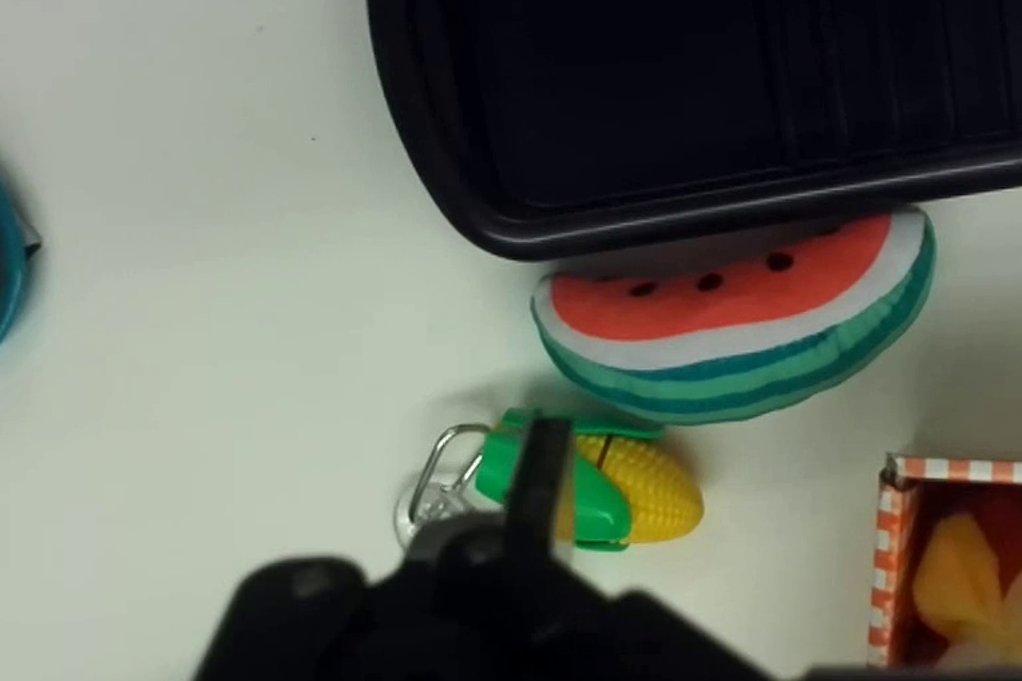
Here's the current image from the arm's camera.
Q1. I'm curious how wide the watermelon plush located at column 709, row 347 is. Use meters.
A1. 0.047 m

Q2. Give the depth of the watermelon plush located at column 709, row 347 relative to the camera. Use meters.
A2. 0.295 m

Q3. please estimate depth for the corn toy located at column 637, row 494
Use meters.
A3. 0.331 m

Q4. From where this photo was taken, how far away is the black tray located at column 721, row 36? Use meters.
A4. 0.332 m

